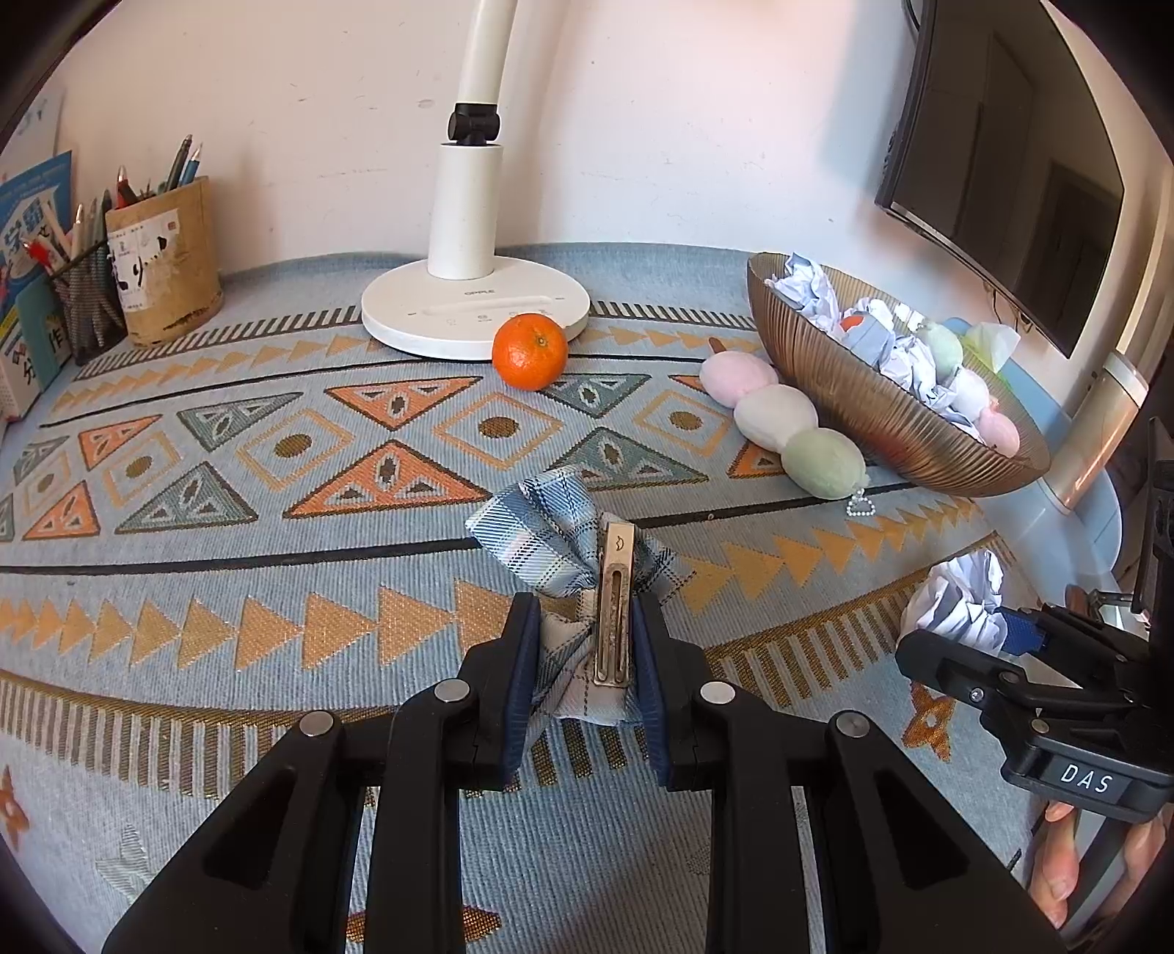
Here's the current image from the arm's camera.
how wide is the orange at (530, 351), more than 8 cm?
No
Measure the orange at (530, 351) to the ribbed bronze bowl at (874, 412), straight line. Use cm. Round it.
My estimate is 17 cm.
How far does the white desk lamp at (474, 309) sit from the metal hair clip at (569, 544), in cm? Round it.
Approximately 19 cm.
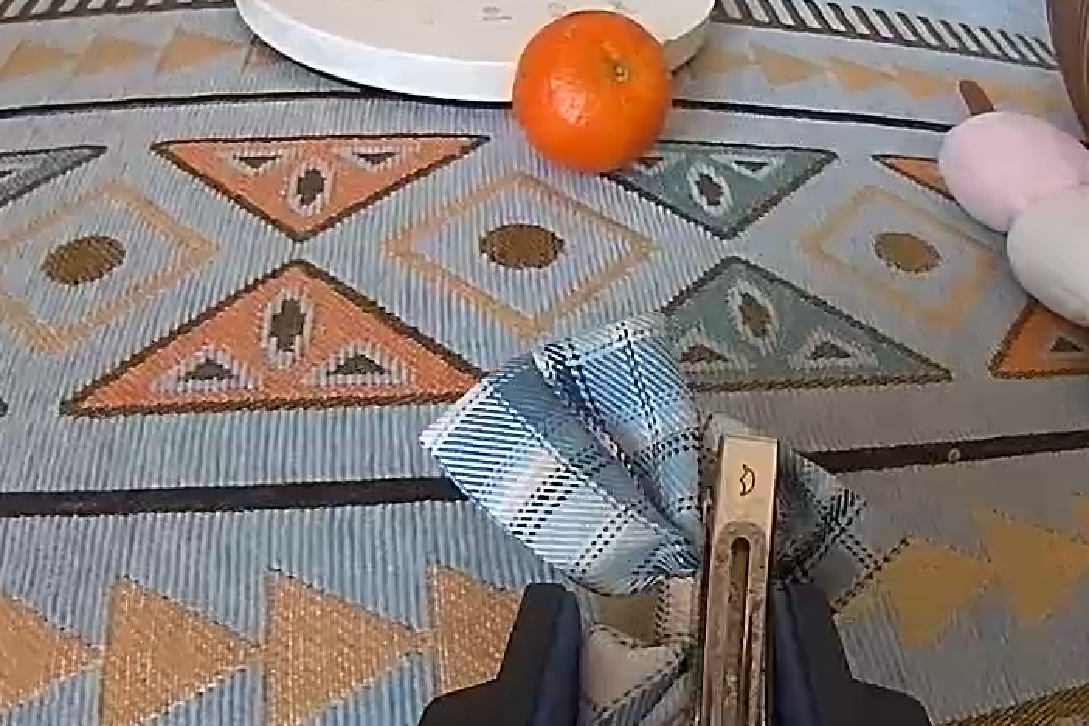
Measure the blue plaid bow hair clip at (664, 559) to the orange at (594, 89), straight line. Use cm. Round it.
My estimate is 13 cm.
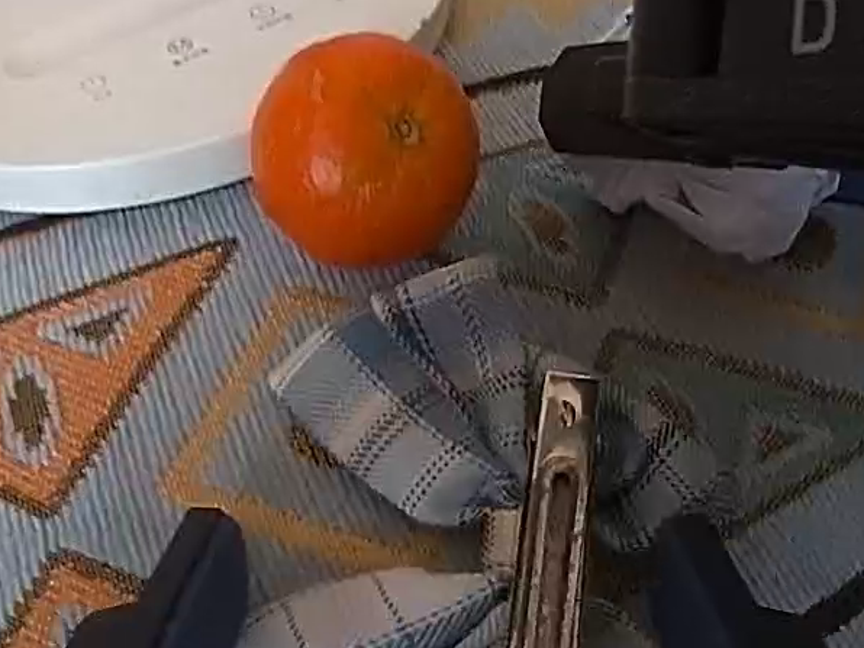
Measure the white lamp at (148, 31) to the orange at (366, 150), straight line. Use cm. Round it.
My estimate is 7 cm.
